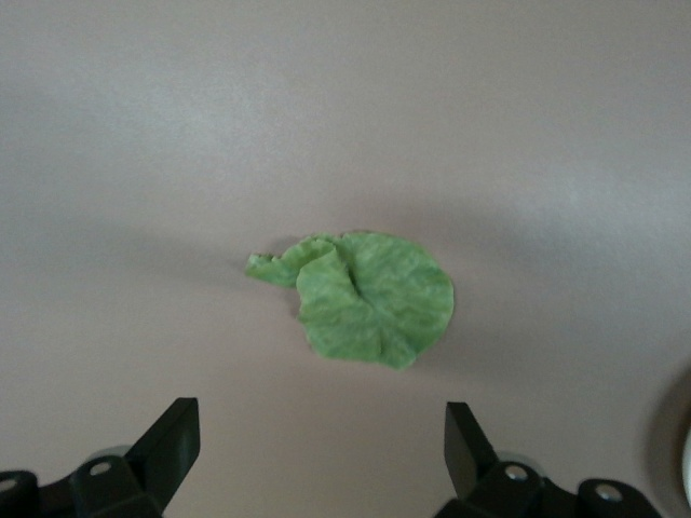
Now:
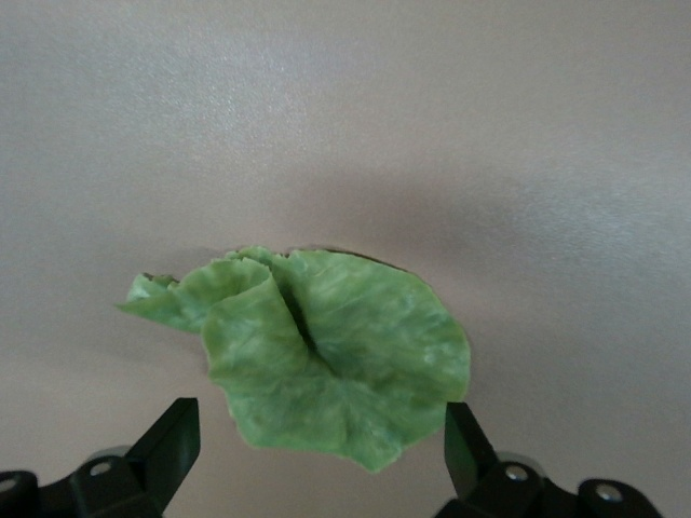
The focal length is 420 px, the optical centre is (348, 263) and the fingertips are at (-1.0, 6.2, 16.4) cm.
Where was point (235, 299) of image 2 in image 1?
[315, 262]
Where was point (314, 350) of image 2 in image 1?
[360, 292]
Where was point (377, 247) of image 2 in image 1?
[394, 229]
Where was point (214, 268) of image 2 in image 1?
[301, 245]
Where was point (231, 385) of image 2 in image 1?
[309, 320]
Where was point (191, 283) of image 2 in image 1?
[288, 255]
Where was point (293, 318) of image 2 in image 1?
[347, 272]
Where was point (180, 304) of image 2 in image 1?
[280, 270]
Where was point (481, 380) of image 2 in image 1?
[461, 306]
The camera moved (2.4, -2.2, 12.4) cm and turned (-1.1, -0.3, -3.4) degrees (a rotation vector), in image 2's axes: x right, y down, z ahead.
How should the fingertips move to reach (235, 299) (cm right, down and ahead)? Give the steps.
Match in image 1: (315, 262)
Lens distortion: small
Corrected for the turn = (315, 262) rotated by (1.1, 0.3, 3.4) degrees = (318, 252)
Parallax in x = 318 - 235 = 83 px
Pixels from centre = 318 - 348 = -30 px
Depth = (focal length * move right - pixels from centre * move ahead) / parallax = (420 * 2.4 - (-30) * 12.4) / 83 = (1008 - (-372)) / 83 = 1380 / 83 = 16.6 cm
Right of the camera = (x - centre x) * depth / focal length = (235 - 348) * 16.6 / 420 = -4.5 cm
Down from the camera = (y - centre y) * depth / focal length = (299 - 263) * 16.6 / 420 = 1.4 cm
Offset = (right, down, depth) - fingertips = (-4.5, 1.4, 16.6) - (-1.0, 6.2, 16.4) = (-3.5, -4.8, 0.2) cm
Would the fingertips close on that exact spot? no
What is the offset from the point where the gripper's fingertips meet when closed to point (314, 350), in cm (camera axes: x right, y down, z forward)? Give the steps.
Match in image 1: (360, 292)
Lens distortion: small
Corrected for the turn = (360, 292) rotated by (1.1, 0.3, 3.4) degrees = (361, 285)
Parallax in y = 285 - 350 = -65 px
Pixels from centre = 285 - 263 = 22 px
Depth = (focal length * move down - pixels from centre * move ahead) / parallax = (420 * (-2.2) - 22 * 12.4) / (-65) = (-924 - 272.8) / (-65) = -1196.8 / (-65) = 18.4 cm
Right of the camera = (x - centre x) * depth / focal length = (314 - 348) * 18.4 / 420 = -1.5 cm
Down from the camera = (y - centre y) * depth / focal length = (350 - 263) * 18.4 / 420 = 3.8 cm
Offset = (right, down, depth) - fingertips = (-1.5, 3.8, 18.4) - (-1.0, 6.2, 16.4) = (-0.5, -2.4, 2.0) cm
Would the fingertips close on that exact spot? no
